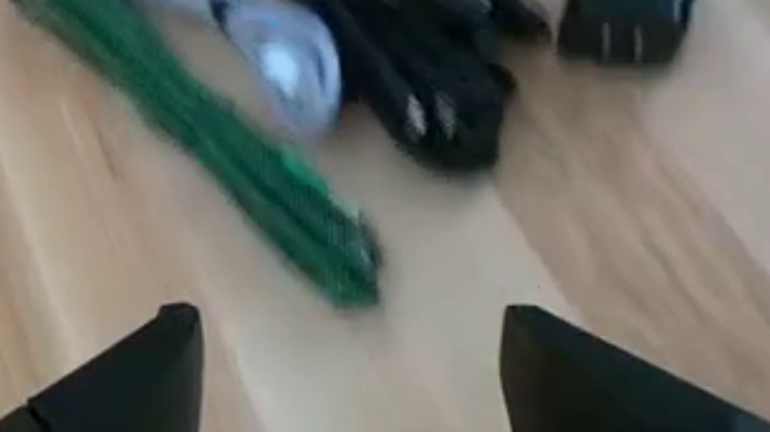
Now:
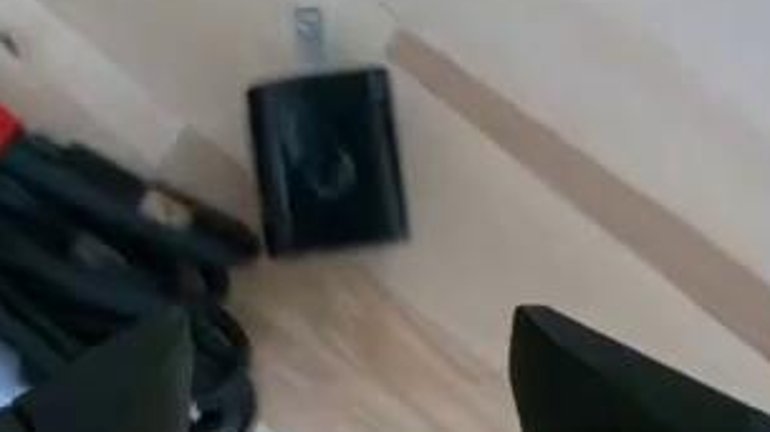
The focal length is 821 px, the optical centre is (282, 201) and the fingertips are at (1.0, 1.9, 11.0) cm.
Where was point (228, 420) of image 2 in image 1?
[464, 154]
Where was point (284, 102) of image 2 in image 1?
out of view
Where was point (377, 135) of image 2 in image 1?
out of view
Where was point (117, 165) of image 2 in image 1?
out of view
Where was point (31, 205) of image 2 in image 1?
out of view
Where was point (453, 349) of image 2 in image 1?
[686, 185]
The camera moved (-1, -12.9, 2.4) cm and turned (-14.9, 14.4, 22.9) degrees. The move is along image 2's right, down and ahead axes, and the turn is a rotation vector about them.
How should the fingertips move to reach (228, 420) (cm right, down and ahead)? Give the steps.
In image 1: (464, 154)
Lens distortion: small
Without the rotation = (464, 154) rotated by (14.9, -14.4, -22.9) degrees = (186, -90)
Disparity in y = -90 - 420 = -510 px
Pixels from centre = -90 - 201 = -291 px
Depth = (focal length × move down - pixels from centre × move ahead) / disparity = (821 × (-12.9) - (-291) × 2.4) / (-510) = (-10590.9 - (-698.4)) / (-510) = -9892.5 / (-510) = 19.4 cm
Right of the camera = (x - centre x) × depth / focal length = (228 - 282) × 19.4 / 821 = -1.3 cm
Down from the camera = (y - centre y) × depth / focal length = (420 - 201) × 19.4 / 821 = 5.2 cm
From the fingertips = (right, down, depth) - fingertips = (-1.3, 5.2, 19.4) - (1.0, 1.9, 11.0) = (-2.3, 3.3, 8.4) cm
Between the fingers? no
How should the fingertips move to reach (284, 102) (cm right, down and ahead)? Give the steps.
In image 1: out of view, so can't triangulate
Depth by eye ≈ 17.2 cm
Right of the camera = (x - centre x) × depth / focal length = (284 - 282) × 17.2 / 821 = 0.0 cm
Down from the camera = (y - centre y) × depth / focal length = (102 - 201) × 17.2 / 821 = -2.1 cm
From the fingertips = (right, down, depth) - fingertips = (0.0, -2.1, 17.2) - (1.0, 1.9, 11.0) = (-1.0, -4.0, 6.2) cm
Between the fingers? no
